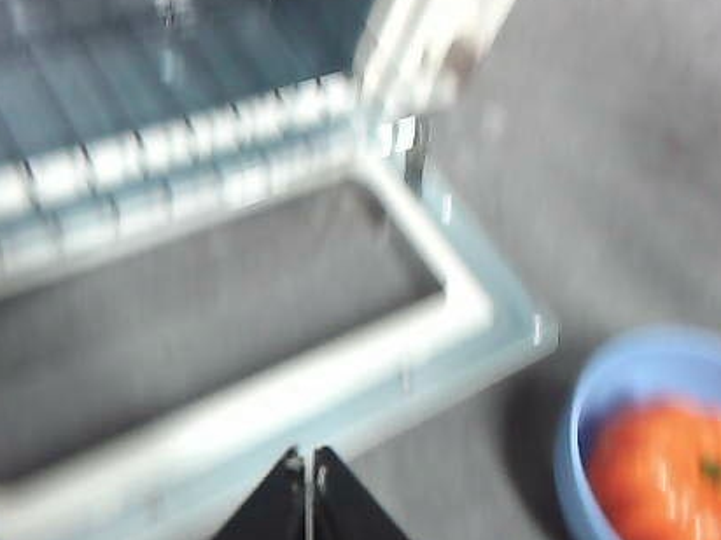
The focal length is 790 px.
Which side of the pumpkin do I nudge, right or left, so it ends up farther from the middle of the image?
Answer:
Left.
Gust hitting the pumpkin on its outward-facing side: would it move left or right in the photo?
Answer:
Left.
